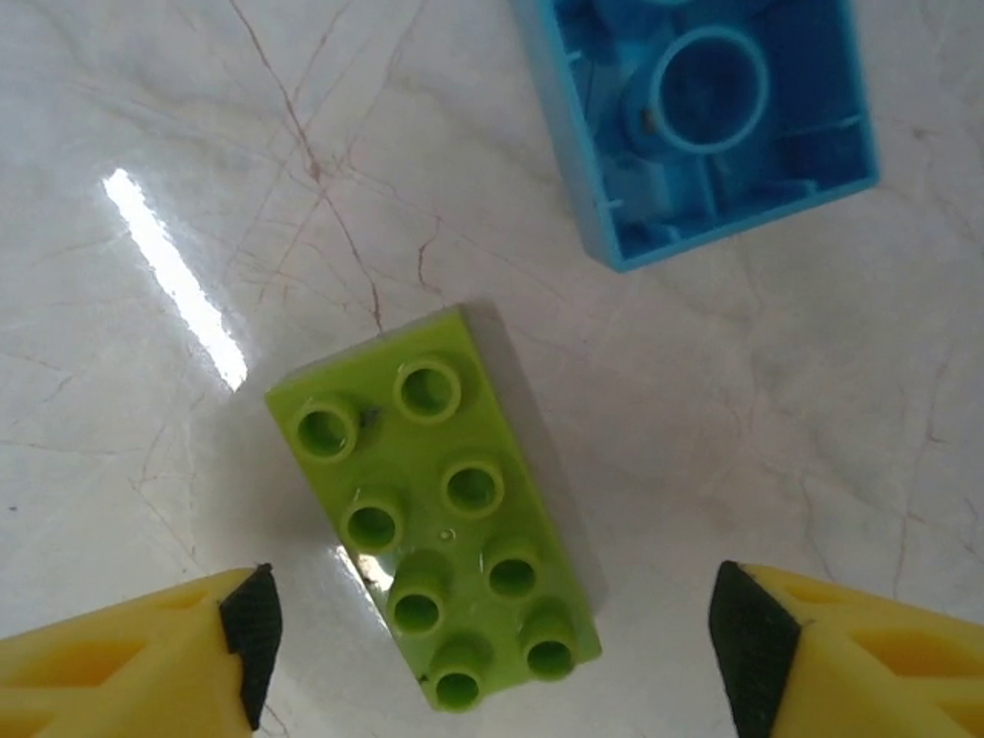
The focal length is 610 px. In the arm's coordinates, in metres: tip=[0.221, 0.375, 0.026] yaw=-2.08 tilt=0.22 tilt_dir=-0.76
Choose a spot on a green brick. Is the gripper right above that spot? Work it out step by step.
Green brick: pixel (397, 434)
Where the gripper would land: (494, 594)
Offset right in the picture ≈ -0.014 m
Offset up in the picture ≈ 0.025 m
Picture right, in the arm's axes = (cos(yaw), sin(yaw)) = (cos(-2.08), sin(-2.08)) = (-0.487, -0.873)
Picture up, in the arm's axes = (-sin(yaw), cos(yaw)) = (0.873, -0.487)
Move = offset right × picture right + offset up × picture up = -0.014 × (-0.487, -0.873) + 0.025 × (0.873, -0.487) = (0.029, 0.000) m
Target = tip + move = (0.221, 0.375) + (0.029, 0.000) = (0.250, 0.375) m
Length of the move = √(0.029² + 0.000²) = 0.029 m
Lined up (within 0.02 m)? 0.029 ≥ 0.02, so no
